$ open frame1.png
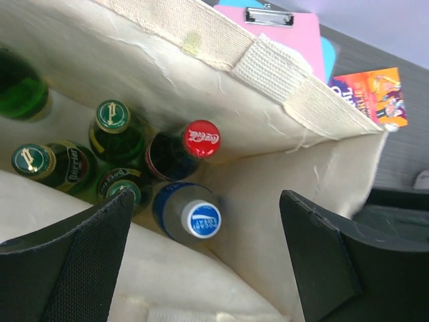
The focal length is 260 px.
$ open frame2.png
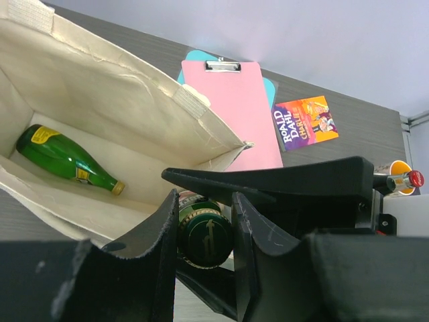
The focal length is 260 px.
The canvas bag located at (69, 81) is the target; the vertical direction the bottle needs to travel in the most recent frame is up.
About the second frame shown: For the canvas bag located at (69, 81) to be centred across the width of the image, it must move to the right.
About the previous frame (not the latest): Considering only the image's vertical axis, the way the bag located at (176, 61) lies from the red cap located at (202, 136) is up.
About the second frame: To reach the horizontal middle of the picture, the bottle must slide right.
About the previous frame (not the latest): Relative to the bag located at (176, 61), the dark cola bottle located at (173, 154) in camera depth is farther.
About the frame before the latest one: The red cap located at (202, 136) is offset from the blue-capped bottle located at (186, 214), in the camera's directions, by 0.6 inches to the right, 2.4 inches up and 1.4 inches back.
